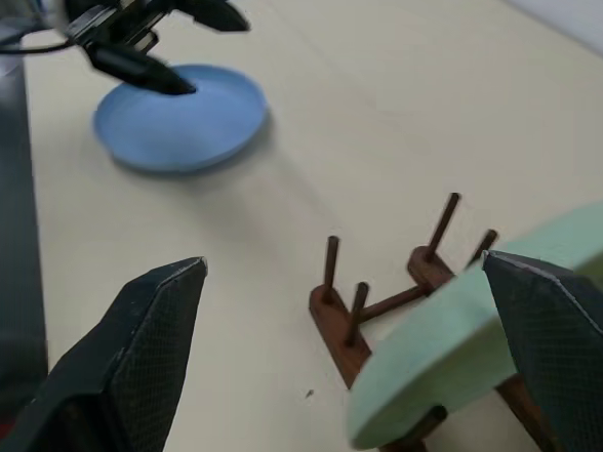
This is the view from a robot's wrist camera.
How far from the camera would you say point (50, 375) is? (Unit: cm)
Roughly 6.1 cm
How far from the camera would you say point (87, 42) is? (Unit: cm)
Roughly 25.0 cm
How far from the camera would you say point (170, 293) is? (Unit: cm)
Roughly 8.0 cm
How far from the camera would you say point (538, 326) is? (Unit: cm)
Roughly 8.0 cm
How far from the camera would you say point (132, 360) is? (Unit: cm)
Roughly 6.4 cm
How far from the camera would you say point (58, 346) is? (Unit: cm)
Roughly 29.9 cm
